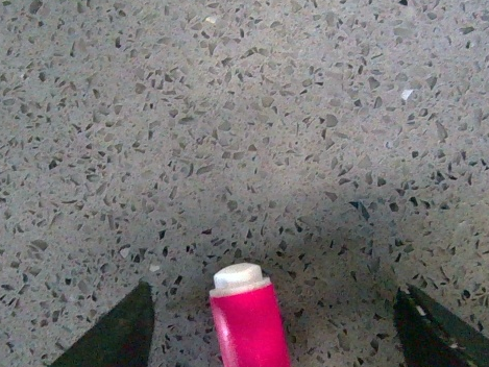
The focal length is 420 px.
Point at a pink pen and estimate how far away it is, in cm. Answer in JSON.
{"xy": [244, 302], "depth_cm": 9.2}
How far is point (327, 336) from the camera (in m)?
0.103
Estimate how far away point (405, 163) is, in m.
0.105
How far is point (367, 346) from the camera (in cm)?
10.2
